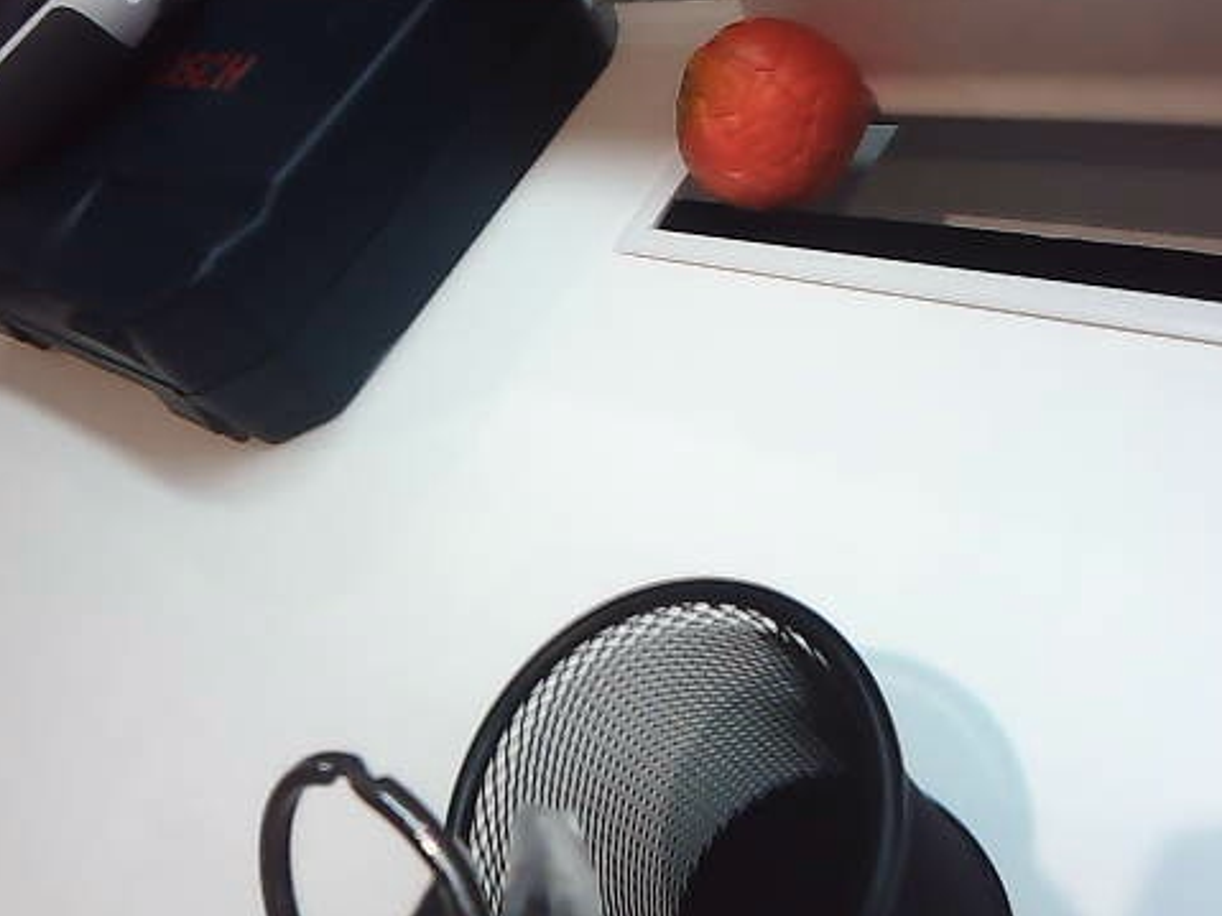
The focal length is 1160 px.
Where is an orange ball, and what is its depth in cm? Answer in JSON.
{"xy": [776, 105], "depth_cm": 42.2}
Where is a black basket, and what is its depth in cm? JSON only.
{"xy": [792, 896], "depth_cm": 28.4}
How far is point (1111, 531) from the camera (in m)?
0.305
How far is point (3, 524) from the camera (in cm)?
60.3
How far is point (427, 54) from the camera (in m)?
0.497
